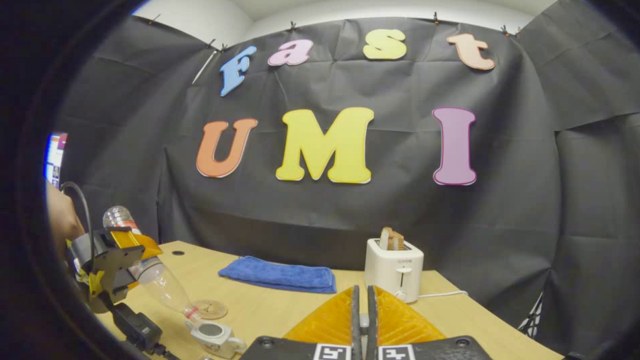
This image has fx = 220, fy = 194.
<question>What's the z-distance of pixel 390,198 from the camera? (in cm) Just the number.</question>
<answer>65.9</answer>
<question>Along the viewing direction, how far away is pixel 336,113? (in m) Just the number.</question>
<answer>0.781</answer>
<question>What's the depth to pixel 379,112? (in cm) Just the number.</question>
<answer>72.4</answer>
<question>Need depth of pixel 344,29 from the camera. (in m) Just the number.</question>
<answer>0.881</answer>
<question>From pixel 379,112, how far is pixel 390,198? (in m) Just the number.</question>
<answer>0.353</answer>
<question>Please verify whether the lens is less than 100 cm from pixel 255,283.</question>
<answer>yes</answer>
